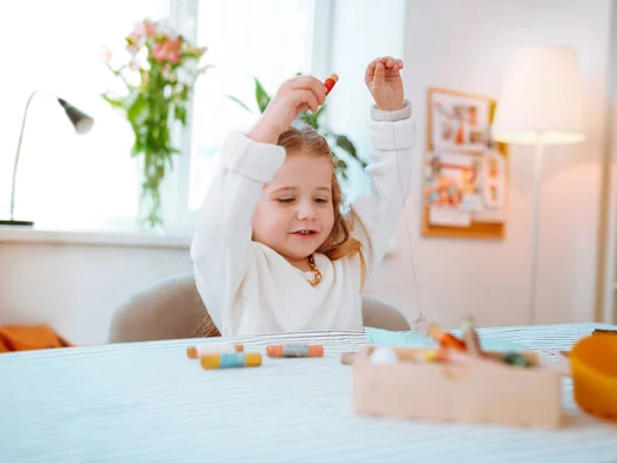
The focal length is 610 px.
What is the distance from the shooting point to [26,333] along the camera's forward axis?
1.76 metres

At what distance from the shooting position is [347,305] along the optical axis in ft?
3.61

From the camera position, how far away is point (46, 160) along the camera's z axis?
7.00ft

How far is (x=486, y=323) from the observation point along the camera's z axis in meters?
2.63

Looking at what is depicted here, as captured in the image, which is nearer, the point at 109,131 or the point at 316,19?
the point at 109,131

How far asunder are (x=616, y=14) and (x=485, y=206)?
0.97 meters

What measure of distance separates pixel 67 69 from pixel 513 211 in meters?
1.88

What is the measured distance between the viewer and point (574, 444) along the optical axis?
0.40 m

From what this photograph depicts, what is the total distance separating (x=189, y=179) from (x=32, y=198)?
0.56 metres

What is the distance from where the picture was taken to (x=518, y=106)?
2318 millimetres

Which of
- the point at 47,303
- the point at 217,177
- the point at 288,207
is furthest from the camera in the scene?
the point at 47,303

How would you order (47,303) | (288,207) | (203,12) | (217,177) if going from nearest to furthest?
(217,177) → (288,207) → (47,303) → (203,12)

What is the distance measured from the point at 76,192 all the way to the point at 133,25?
2.02 ft

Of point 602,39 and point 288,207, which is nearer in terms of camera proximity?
point 288,207

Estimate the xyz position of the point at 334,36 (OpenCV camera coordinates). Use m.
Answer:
(0.11, -0.84, 2.62)

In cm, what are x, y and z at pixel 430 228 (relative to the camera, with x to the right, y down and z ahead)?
(49, -1, 247)

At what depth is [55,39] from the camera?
2.13 m

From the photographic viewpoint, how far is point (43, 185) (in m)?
2.13

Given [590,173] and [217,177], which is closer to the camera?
[217,177]

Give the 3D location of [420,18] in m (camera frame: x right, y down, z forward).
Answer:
(0.44, -0.84, 2.41)

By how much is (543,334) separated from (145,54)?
1.75m

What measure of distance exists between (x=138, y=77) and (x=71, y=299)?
31.6 inches

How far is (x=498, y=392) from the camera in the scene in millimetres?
431
